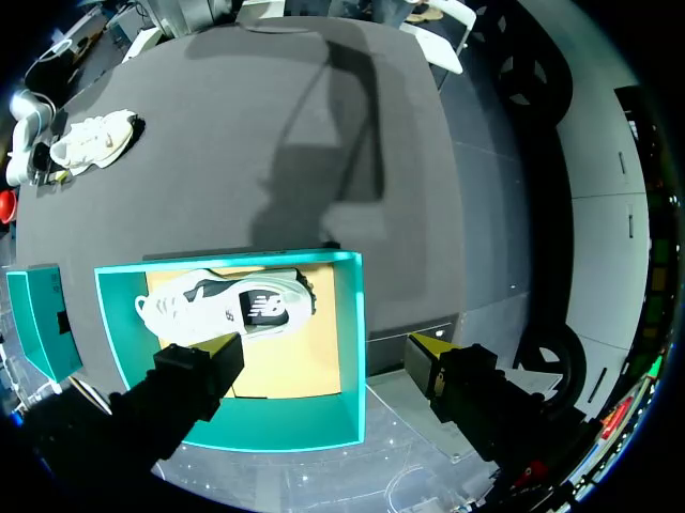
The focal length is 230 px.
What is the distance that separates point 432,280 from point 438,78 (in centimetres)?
174.0

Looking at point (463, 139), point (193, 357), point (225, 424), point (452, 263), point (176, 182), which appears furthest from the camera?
point (463, 139)

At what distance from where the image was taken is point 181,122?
1.039 feet

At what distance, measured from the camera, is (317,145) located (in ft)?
1.204

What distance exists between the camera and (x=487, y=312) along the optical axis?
1.373m

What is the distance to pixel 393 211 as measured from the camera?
39.6 cm

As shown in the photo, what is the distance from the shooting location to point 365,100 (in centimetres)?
37.6

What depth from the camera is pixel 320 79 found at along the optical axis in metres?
0.358

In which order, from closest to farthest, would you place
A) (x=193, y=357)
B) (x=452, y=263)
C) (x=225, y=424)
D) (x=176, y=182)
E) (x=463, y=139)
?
(x=193, y=357) < (x=225, y=424) < (x=176, y=182) < (x=452, y=263) < (x=463, y=139)

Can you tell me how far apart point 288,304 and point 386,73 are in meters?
0.516

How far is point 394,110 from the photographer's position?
15.26 inches

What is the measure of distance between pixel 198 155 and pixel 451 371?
17.72 inches

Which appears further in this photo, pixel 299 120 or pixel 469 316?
pixel 469 316

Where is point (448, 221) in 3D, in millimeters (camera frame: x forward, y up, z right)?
(419, 68, 237)

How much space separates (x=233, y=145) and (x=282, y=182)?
0.384 ft

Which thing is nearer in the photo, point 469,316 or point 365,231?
point 365,231

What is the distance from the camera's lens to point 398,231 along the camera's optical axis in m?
0.400

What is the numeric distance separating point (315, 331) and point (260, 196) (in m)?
0.249

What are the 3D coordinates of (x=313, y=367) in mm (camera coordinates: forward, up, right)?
(377, -206, -37)

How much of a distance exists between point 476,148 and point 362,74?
1.411 m

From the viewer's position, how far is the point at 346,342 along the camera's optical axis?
32.0cm

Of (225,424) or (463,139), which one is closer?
(225,424)

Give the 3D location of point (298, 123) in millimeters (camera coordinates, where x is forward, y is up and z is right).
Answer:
(358, 238, -64)
